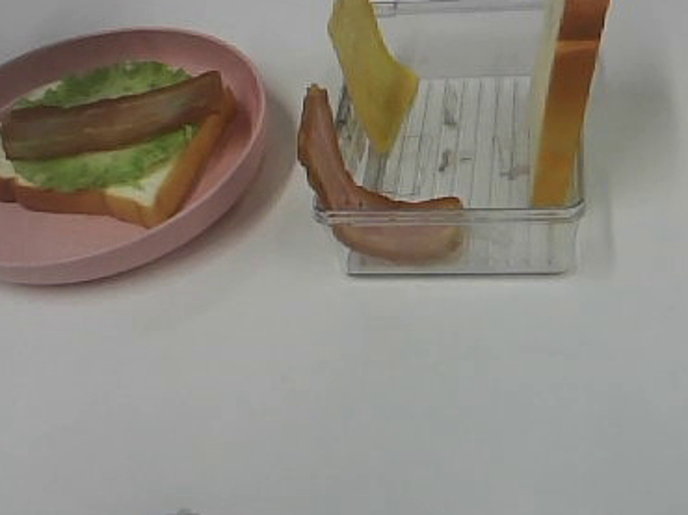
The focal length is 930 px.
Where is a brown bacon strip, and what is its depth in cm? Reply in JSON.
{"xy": [36, 132], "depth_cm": 51.6}
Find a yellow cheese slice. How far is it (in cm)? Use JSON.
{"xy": [382, 86], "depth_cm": 54.3}
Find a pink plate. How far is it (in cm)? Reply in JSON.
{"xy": [6, 240], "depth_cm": 50.6}
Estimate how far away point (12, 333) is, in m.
0.471
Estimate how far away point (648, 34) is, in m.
0.600
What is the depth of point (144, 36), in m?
0.593
